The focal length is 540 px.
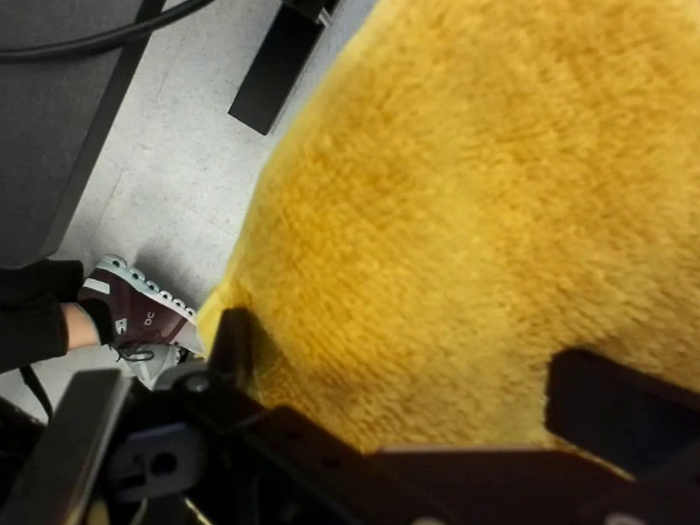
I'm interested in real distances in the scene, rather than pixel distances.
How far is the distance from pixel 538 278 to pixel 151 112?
86.6 cm

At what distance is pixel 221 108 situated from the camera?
2.828 feet

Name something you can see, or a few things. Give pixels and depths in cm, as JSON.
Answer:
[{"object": "towel", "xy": [459, 204], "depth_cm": 13.1}]

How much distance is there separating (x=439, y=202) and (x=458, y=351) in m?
0.036

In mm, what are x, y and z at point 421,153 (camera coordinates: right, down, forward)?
(16, -25, 128)

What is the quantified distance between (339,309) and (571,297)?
0.054m

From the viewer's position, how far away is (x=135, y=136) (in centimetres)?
88.7

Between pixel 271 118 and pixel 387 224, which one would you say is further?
pixel 271 118

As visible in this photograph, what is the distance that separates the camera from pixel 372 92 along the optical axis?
126 mm

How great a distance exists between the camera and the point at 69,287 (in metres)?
0.833

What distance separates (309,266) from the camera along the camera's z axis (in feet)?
0.429

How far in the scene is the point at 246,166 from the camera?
2.901 feet

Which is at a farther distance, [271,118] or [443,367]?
[271,118]

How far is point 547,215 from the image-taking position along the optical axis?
132 mm

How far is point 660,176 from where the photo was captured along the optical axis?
13.0 cm

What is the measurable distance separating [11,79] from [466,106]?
0.162 m

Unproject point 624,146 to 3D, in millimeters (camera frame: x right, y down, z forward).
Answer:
(62, -27, 130)

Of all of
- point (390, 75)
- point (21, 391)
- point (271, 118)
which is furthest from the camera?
point (21, 391)
